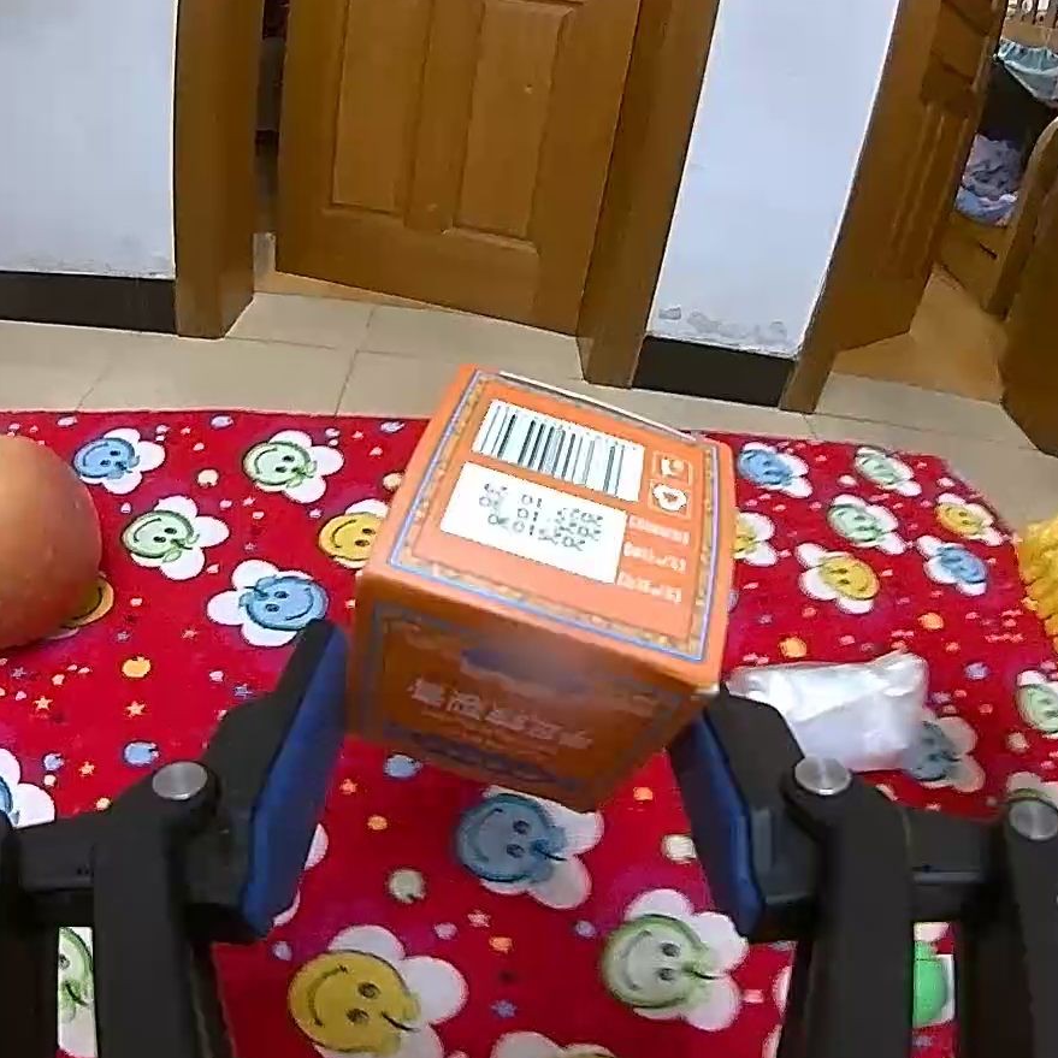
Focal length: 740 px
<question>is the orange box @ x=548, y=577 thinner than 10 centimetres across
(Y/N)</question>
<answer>Y</answer>
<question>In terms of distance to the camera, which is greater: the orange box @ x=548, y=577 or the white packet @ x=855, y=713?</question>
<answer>the white packet</answer>
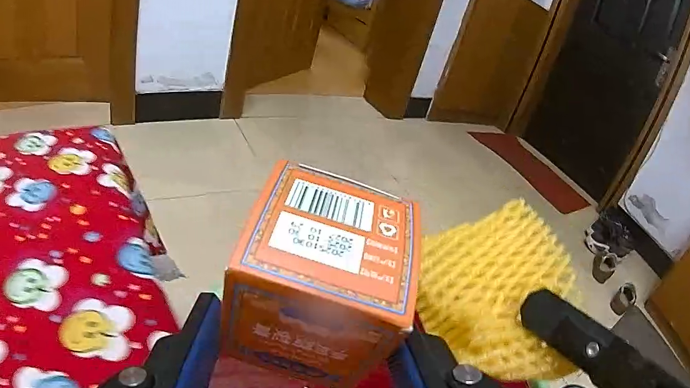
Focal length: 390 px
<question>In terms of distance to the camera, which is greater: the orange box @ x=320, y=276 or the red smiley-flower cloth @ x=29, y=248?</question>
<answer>the red smiley-flower cloth</answer>
